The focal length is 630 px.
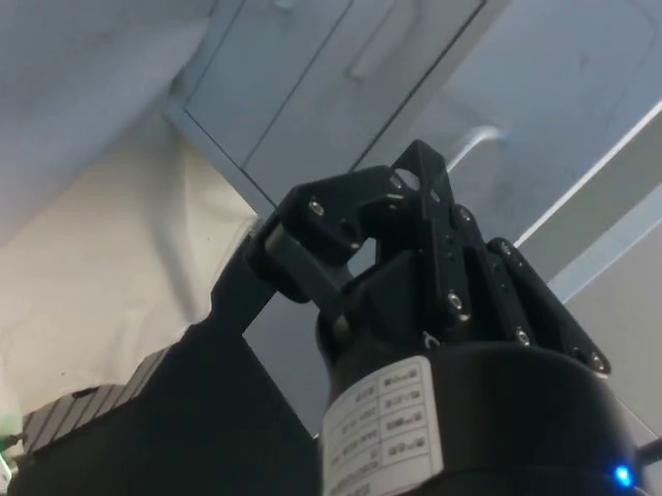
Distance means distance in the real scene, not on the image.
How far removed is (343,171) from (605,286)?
928mm

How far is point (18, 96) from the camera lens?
42.4 centimetres

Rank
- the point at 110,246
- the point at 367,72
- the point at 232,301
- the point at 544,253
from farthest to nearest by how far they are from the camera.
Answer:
1. the point at 232,301
2. the point at 110,246
3. the point at 367,72
4. the point at 544,253

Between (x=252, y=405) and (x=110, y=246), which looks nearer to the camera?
(x=110, y=246)

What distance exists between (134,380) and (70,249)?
0.531 m

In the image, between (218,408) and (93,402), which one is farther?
(218,408)

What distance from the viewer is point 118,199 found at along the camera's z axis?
23.91 inches

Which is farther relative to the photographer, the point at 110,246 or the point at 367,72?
the point at 110,246

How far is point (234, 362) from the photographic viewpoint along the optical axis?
1.169 meters

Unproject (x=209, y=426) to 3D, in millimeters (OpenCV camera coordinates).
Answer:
(-226, 306, 1154)

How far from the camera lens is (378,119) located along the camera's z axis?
448 millimetres

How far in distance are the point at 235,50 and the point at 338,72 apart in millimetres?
96

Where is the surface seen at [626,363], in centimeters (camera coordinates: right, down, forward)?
(57.9, 20.6, 125.3)

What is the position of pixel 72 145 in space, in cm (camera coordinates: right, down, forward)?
(-19.6, -8.6, 47.9)

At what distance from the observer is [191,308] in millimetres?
956

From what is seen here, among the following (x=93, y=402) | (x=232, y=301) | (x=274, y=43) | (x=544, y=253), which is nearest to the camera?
(x=544, y=253)

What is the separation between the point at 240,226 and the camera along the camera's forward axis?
88.7 centimetres

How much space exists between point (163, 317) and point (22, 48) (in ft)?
1.909

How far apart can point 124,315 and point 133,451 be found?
38.2 cm

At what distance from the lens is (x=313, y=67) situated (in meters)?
0.466

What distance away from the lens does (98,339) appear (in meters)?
0.832

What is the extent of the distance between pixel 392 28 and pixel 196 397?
895 millimetres

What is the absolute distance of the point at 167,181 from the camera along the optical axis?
637mm
